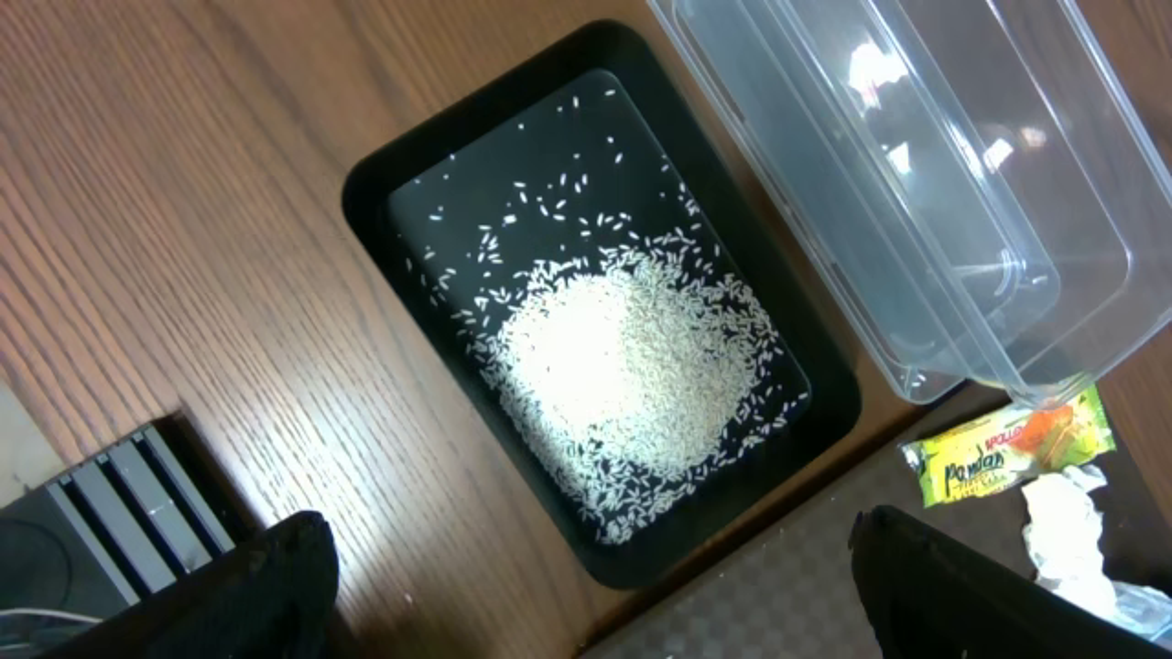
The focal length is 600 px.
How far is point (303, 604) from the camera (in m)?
0.085
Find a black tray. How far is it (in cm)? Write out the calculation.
Position in the image: (605, 46)
Opposite edges: (472, 96), (747, 507)
Size in pixels = sqrt((747 - 472)^2 + (507 - 96)^2) = 495 px
Real size ≈ 28.8 cm
Distance = focal length * real size / size in pixels = 600 * 28.8 / 495 = 34.9 cm
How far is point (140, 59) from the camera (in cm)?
32.0
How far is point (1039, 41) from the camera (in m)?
0.307
